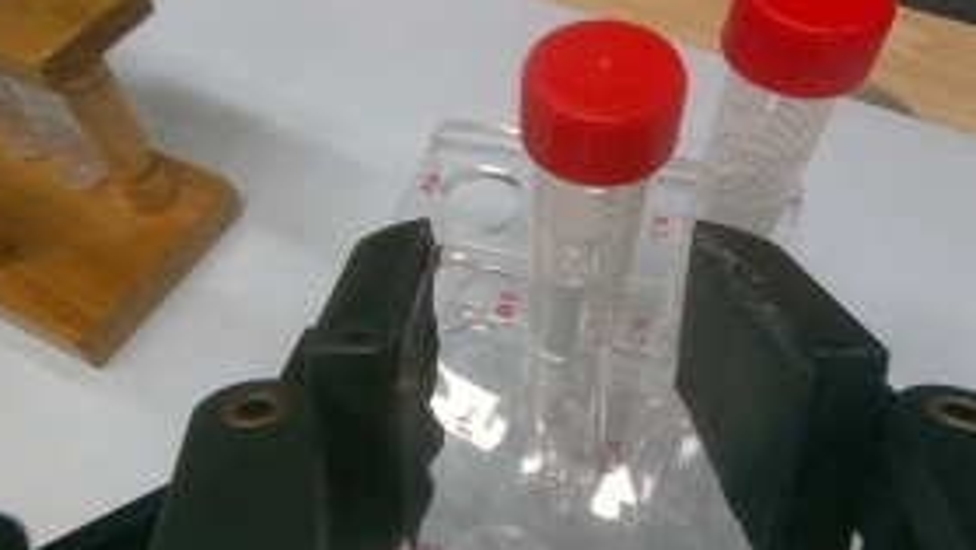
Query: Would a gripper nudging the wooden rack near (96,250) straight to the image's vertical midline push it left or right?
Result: right
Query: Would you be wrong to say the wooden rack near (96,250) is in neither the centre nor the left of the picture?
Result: yes
